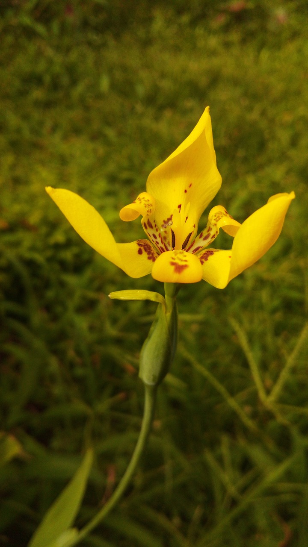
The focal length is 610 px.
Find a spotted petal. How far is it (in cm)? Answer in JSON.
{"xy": [187, 174], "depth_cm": 19.2}
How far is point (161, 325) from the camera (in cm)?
17.9
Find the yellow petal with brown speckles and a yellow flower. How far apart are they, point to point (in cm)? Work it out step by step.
Yellow petal with brown speckles: at (177, 267), depth ≈ 16.9 cm
Yellow flower: at (179, 220), depth ≈ 19.7 cm
Difference across the image ≈ 1.5 cm
Depth difference = 19.7 − 16.9 = 2.8 cm
Distance = √(difference across the image² + depth difference²) = √(1.5² + 2.8²) = 3.2 cm
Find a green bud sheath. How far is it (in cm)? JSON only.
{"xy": [159, 347], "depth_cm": 18.1}
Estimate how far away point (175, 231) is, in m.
0.20
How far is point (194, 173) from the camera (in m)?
0.19
